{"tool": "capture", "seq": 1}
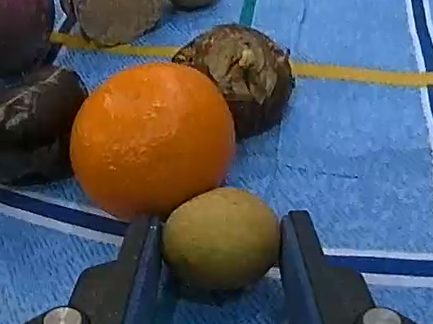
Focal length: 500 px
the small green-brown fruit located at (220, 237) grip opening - 0.029 m
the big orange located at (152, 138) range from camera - 0.122 m
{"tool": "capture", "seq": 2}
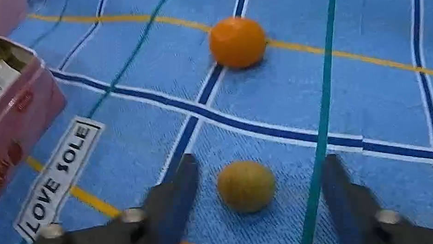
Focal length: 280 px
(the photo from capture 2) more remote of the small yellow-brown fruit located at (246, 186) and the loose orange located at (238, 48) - the loose orange
